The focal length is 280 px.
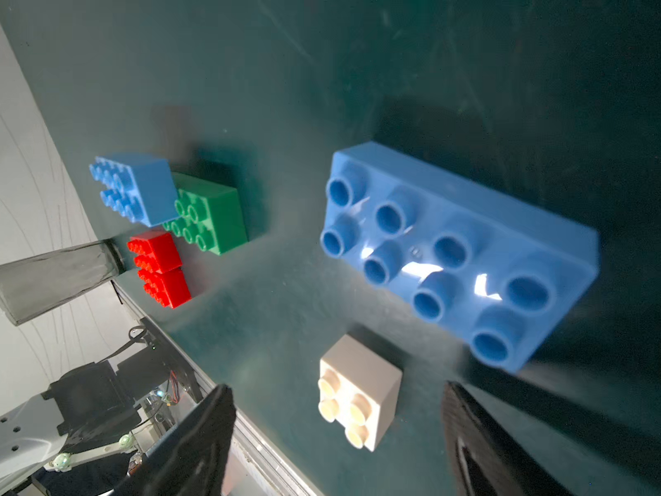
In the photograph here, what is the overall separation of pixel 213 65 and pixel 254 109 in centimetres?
3.3

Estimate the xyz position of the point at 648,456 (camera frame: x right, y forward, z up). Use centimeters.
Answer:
(8.6, 7.6, -5.2)

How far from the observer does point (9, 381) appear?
0.598 metres

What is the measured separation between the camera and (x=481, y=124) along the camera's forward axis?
0.075 metres

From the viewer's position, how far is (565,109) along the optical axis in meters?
0.064

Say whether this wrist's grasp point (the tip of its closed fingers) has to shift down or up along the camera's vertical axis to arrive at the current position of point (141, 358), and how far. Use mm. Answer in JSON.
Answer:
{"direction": "down", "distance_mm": 113}

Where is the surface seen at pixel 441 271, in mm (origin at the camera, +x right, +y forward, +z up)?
(29, 73, -6)

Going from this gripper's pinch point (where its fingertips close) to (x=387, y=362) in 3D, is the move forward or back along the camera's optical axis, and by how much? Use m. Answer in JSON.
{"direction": "forward", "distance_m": 0.030}

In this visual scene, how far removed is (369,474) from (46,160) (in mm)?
746

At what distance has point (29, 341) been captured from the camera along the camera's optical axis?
1.975ft

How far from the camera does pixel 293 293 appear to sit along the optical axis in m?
0.160

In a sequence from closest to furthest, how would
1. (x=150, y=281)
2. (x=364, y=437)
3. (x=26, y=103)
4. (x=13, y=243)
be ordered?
(x=364, y=437) < (x=150, y=281) < (x=26, y=103) < (x=13, y=243)

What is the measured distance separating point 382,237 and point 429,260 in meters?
0.014

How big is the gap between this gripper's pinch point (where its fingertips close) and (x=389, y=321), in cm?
4.2

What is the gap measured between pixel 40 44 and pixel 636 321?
0.557m

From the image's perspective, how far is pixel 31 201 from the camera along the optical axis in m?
0.535

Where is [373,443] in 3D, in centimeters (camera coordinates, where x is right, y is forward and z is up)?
(1.9, 12.1, -7.9)

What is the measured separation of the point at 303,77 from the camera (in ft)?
0.345

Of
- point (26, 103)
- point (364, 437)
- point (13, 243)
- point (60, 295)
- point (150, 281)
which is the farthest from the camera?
point (13, 243)

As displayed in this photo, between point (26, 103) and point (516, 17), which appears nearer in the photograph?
point (516, 17)

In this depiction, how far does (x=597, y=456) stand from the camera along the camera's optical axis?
85 mm

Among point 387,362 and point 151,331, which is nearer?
point 387,362

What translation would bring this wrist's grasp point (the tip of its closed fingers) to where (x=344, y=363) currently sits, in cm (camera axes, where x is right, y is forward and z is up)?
(0.7, 2.7, 0.3)

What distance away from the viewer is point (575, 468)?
0.091 m

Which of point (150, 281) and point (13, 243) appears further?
point (13, 243)

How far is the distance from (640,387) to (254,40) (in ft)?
0.537

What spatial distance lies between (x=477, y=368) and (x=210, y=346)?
265 millimetres
